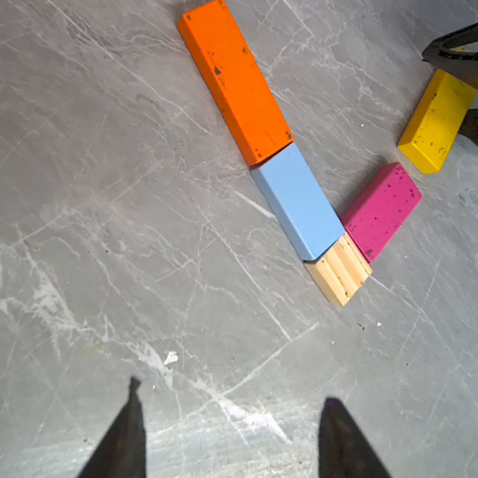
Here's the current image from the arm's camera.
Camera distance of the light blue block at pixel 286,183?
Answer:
0.253 m.
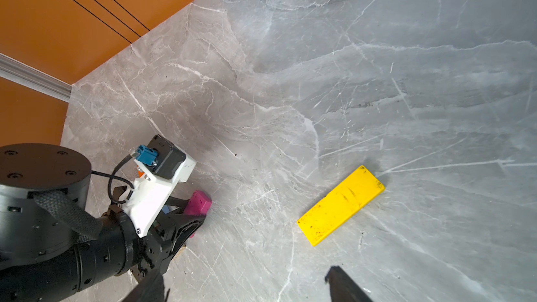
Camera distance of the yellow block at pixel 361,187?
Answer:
0.217 m.
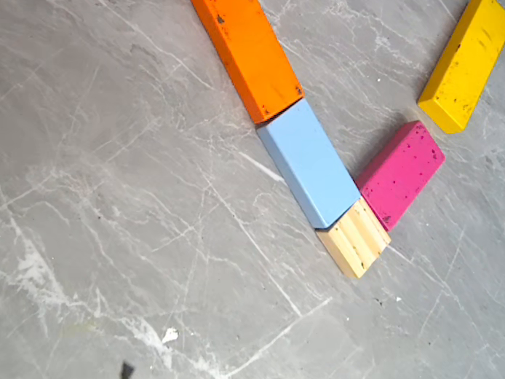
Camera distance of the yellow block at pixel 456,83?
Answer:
0.305 m.
